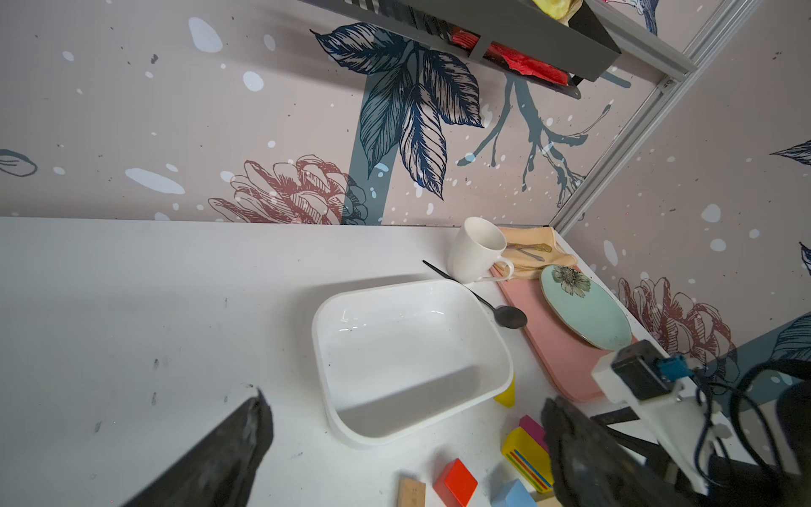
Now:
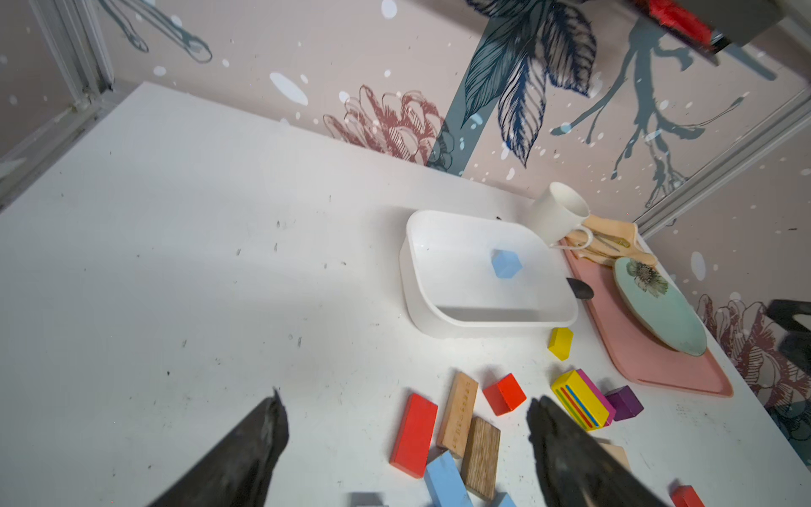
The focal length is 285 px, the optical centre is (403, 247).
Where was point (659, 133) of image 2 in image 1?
[552, 145]
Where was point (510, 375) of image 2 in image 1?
[457, 461]
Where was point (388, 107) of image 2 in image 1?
[282, 175]
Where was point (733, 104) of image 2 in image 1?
[604, 111]
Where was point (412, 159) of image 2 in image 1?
[324, 219]
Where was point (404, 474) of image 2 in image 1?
out of view
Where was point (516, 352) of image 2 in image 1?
[464, 417]
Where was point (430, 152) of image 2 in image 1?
[342, 208]
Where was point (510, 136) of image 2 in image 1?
[419, 175]
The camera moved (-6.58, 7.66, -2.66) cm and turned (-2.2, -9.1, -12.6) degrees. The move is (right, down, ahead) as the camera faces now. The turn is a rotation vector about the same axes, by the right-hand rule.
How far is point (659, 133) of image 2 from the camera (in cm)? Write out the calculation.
Same point in image 1: (552, 145)
Lens distortion: small
With the camera's turn undone = (552, 145) rotated by (2.2, 9.1, 12.6) degrees = (641, 165)
Parallax in y = 165 − 133 = 32 px
Pixels from centre = 165 − 247 = -82 px
Depth = (focal length × move down − pixels from centre × move ahead) / parallax = (285 × 7.66 − (-82) × (-2.66)) / 32 = (2183.1 − 218.12) / 32 = 1964.98 / 32 = 61.4 cm
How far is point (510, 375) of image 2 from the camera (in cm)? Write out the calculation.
Same point in image 1: (457, 461)
Lens distortion: small, but non-square pixels can throw off triangulation
Depth ≈ 32.9 cm
